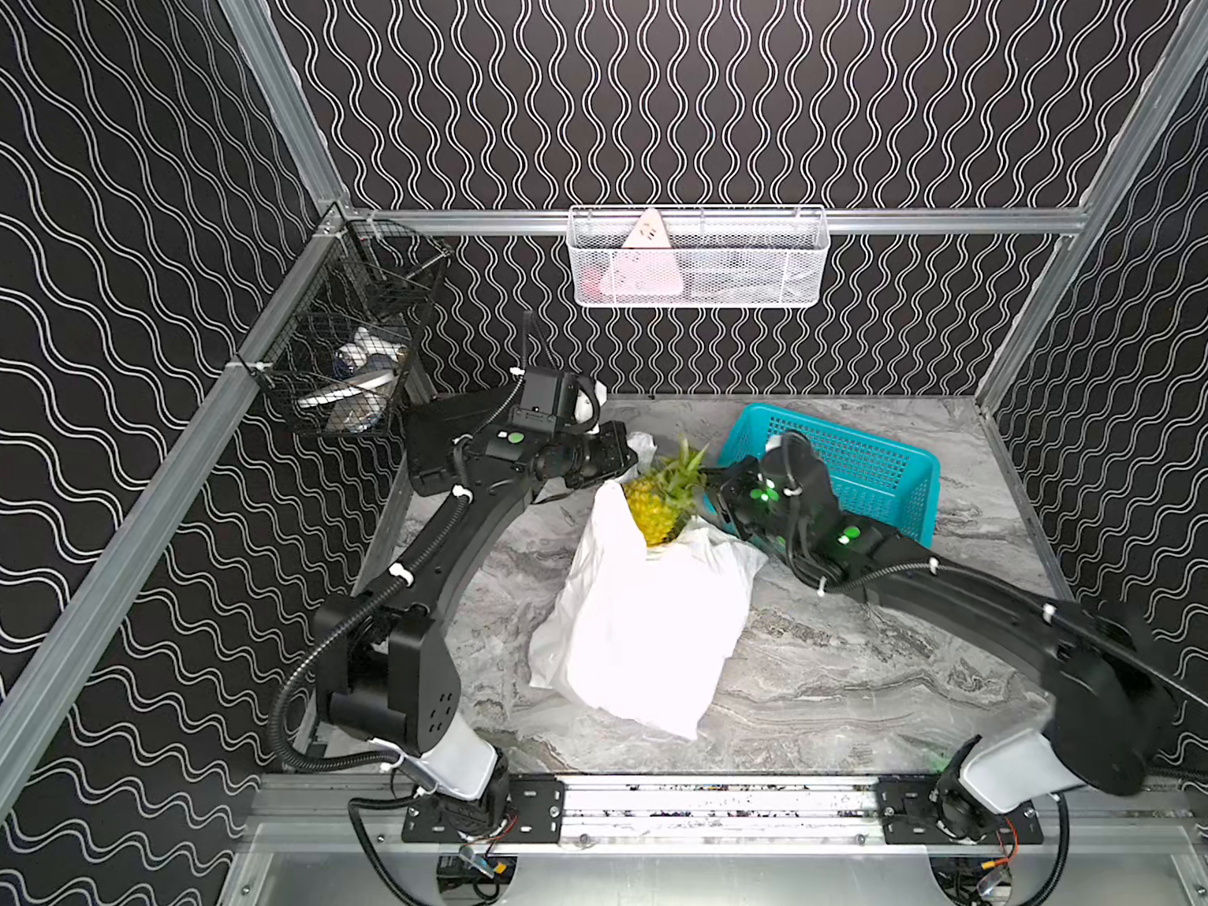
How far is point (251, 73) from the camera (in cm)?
77.2
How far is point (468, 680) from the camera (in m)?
0.870
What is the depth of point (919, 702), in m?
0.852
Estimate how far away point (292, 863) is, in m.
0.734
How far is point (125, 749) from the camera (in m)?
0.588
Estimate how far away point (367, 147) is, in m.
0.885
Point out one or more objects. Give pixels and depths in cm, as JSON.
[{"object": "aluminium base rail", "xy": [630, 812], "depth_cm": 77.3}, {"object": "pink triangular card", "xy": [645, 262], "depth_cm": 91.2}, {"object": "black wire mesh basket", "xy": [339, 356], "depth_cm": 85.8}]
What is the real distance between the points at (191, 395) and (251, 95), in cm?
41.6
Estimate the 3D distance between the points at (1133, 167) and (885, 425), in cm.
54.6
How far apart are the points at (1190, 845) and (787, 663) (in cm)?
53.1
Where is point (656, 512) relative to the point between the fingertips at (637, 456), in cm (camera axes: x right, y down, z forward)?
2.8, 7.8, -3.8
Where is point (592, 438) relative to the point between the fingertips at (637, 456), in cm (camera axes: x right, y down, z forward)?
-4.9, -2.1, -10.9
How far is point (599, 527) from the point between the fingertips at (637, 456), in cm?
13.1
